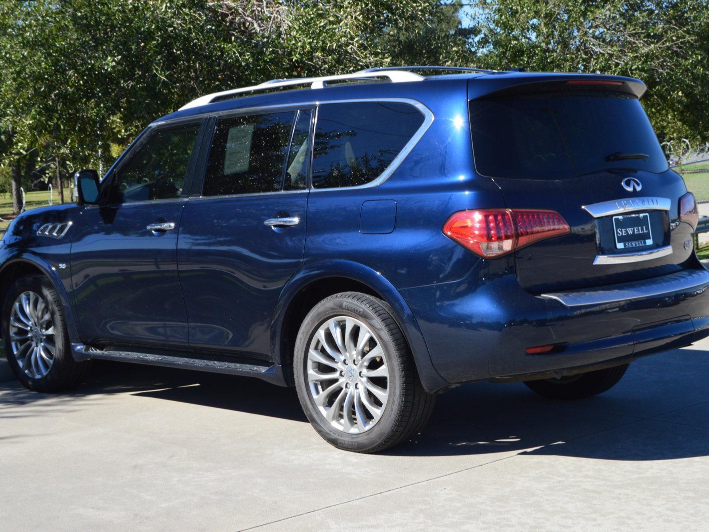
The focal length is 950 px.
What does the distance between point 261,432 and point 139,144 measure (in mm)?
2219

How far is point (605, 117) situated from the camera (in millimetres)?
5211

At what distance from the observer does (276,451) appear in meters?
5.31

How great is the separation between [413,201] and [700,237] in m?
17.3

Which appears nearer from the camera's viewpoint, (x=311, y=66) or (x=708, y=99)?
(x=311, y=66)

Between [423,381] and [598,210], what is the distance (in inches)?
48.5

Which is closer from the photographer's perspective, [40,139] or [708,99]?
[40,139]

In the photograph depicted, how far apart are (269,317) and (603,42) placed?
12.5 metres

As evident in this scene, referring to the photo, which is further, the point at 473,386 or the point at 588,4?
the point at 588,4

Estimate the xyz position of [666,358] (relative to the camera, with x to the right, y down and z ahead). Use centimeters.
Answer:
(249, 74, 761)

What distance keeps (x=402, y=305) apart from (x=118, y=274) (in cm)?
241

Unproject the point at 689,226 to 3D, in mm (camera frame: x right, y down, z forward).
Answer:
(1916, -224, 5460)

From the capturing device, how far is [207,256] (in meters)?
5.76

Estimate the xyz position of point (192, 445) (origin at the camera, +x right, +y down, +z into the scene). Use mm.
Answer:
(-946, 1043, 5538)

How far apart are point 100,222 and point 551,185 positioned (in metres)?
3.32

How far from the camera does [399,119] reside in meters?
5.08

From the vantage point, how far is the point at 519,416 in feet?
19.5

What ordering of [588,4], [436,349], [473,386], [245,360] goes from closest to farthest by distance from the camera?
[436,349] → [245,360] → [473,386] → [588,4]

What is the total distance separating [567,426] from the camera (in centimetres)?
558

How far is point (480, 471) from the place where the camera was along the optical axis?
4.73 m

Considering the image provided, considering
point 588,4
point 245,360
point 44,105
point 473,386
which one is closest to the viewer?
point 245,360

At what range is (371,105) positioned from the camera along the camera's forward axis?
5235mm

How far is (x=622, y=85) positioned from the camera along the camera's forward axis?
17.7 feet
